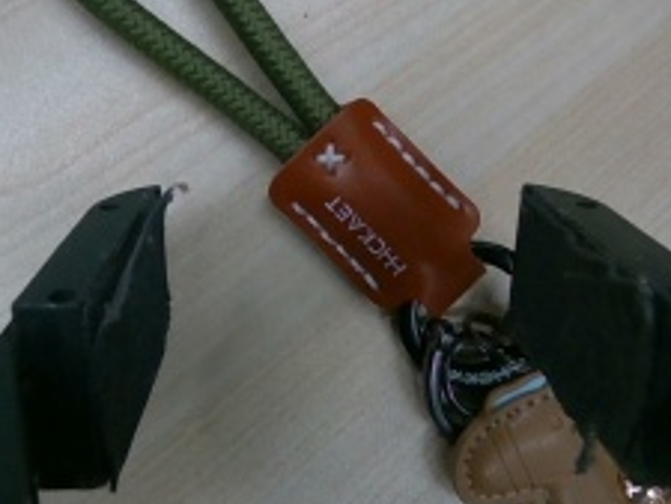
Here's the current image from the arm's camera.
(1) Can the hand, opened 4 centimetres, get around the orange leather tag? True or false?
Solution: true
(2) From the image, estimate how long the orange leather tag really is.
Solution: ~3.8 centimetres
